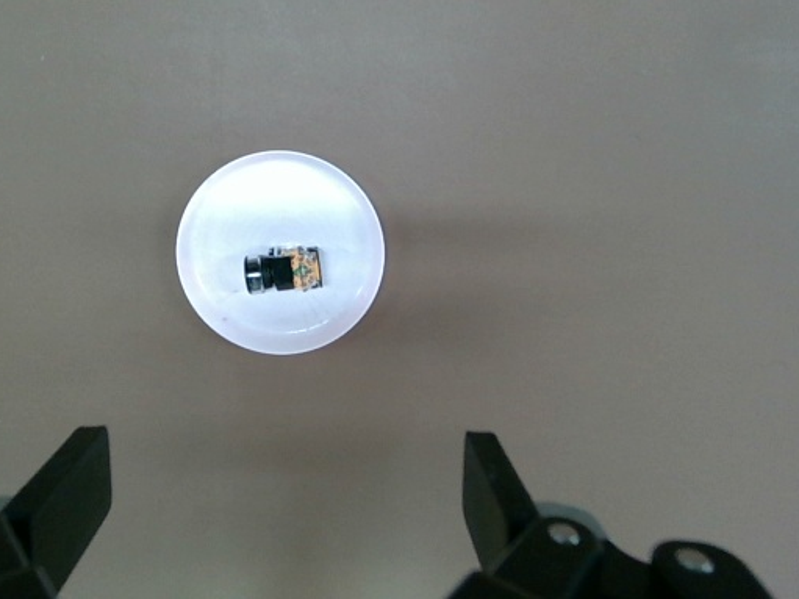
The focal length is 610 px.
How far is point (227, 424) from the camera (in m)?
0.58
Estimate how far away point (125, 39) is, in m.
0.53
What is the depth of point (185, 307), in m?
0.57
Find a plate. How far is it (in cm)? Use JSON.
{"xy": [274, 199], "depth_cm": 54.8}
